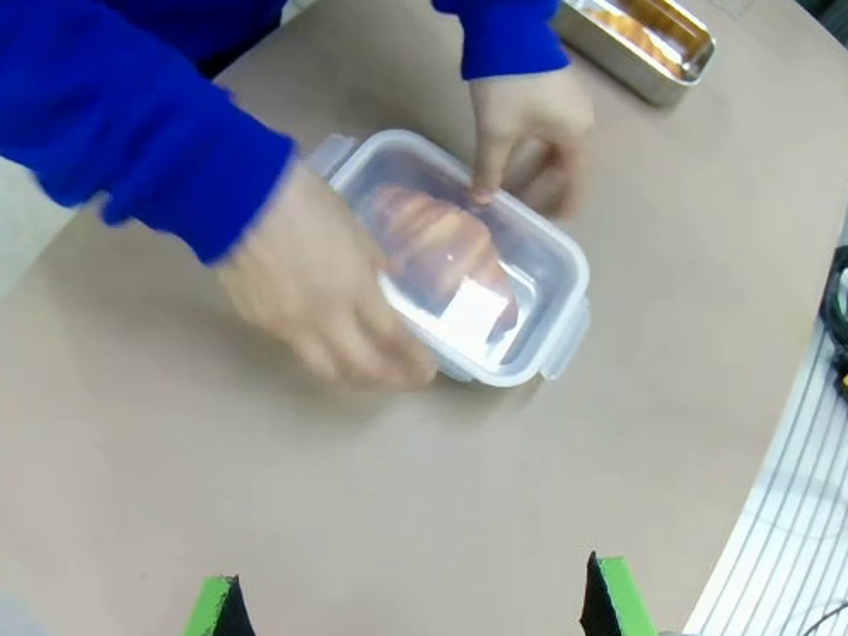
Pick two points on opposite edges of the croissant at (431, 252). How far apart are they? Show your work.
Real size ≈ 12.0 cm
Edge pixels: (368, 221), (512, 292)
Size in pixels = √((512 − 368)² + (292 − 221)²) = 161 px
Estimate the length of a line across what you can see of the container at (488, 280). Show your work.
Real size ≈ 22.8 cm
Edge pixels: (376, 134), (561, 374)
Size in pixels = √((561 − 376)² + (374 − 134)²) = 303 px
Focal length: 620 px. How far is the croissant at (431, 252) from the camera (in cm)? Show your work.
Depth = focal length × real size ÷ size in pixels = 620 × 12.0 ÷ 161 = 46.2 cm
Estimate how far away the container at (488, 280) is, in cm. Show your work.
Depth = focal length × real size ÷ size in pixels = 620 × 22.8 ÷ 303 = 46.7 cm
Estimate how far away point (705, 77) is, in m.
0.592
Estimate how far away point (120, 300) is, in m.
0.431
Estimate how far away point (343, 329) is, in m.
0.357
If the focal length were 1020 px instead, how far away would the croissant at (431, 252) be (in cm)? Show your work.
Depth = focal length × real size ÷ size in pixels = 1020 × 12.0 ÷ 161 = 76.0 cm
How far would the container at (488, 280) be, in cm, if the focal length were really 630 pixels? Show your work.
Depth = focal length × real size ÷ size in pixels = 630 × 22.8 ÷ 303 = 47.4 cm
